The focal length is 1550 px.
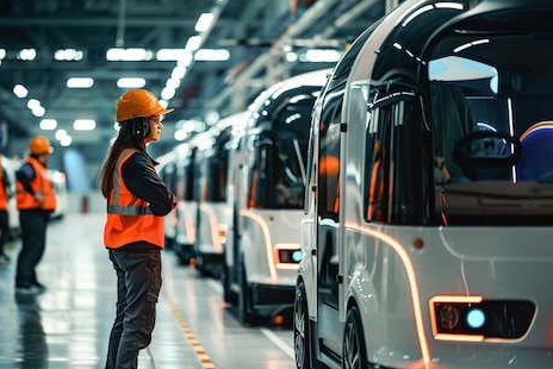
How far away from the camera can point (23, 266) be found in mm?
22144

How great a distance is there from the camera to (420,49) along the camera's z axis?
8163 mm

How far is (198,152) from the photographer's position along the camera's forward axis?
110 feet

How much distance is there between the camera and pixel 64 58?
4596 cm

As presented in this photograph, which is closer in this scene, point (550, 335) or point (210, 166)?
point (550, 335)

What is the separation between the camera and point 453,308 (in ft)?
25.4

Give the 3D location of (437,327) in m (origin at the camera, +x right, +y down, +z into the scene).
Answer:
(0.81, 0.72, 7.76)

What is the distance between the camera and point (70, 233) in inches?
2225

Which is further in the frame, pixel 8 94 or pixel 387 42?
pixel 8 94

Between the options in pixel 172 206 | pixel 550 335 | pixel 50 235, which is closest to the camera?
pixel 550 335

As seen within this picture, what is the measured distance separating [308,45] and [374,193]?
24.1m

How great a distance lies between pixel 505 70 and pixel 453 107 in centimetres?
75

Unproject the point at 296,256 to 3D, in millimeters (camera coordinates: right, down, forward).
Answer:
(208, 761, 16327)

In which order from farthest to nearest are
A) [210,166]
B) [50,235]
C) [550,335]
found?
[50,235] > [210,166] > [550,335]

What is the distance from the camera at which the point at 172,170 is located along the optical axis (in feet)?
155

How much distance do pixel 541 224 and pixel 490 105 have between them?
1233 mm

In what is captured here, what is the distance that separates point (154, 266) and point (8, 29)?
39476 mm

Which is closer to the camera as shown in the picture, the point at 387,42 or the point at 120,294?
the point at 387,42

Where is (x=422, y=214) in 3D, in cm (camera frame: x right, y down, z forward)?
(74, 15, 789)

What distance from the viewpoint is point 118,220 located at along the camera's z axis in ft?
32.8

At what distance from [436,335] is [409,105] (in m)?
1.22

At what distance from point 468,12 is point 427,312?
5.33ft

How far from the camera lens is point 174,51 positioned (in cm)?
4463
